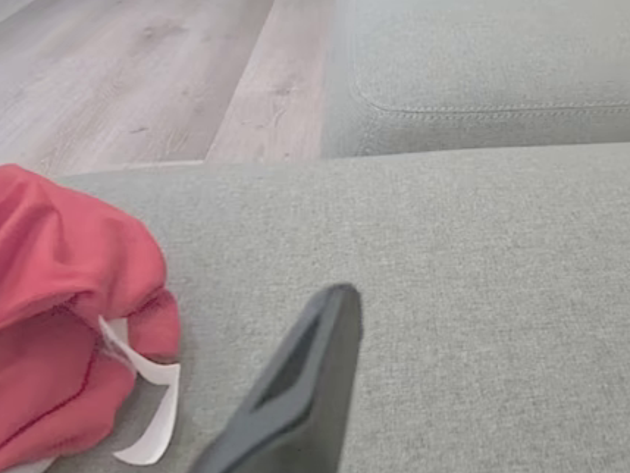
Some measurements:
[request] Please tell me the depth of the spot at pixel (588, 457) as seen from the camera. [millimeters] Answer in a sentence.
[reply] Measured from the camera, the spot at pixel (588, 457) is 227 mm away.
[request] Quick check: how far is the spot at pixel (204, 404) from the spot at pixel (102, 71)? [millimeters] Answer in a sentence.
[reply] The distance of the spot at pixel (204, 404) from the spot at pixel (102, 71) is about 1662 mm.
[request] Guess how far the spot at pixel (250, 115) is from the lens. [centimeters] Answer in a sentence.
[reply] The spot at pixel (250, 115) lies at roughly 153.0 cm from the camera.
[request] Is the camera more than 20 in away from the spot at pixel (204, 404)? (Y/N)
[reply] N
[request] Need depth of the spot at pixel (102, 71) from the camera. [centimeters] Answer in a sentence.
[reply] From the lens, the spot at pixel (102, 71) is about 182.2 cm away.
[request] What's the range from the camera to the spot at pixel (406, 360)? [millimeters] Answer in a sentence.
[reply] The distance between the lens and the spot at pixel (406, 360) is 281 mm.
